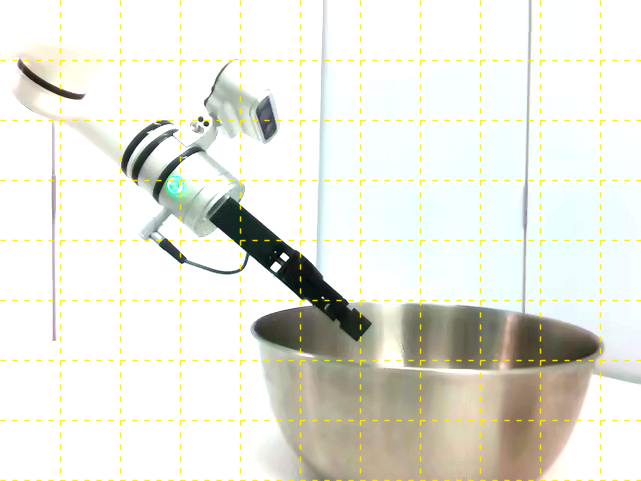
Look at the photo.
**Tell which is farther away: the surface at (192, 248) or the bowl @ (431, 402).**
The surface at (192, 248).

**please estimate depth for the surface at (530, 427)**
Approximately 308 millimeters.

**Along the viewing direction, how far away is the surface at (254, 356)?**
Approximately 705 millimeters.

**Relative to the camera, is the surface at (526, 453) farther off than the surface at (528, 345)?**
No.

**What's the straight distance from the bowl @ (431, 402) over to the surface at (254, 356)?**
Approximately 433 millimeters.

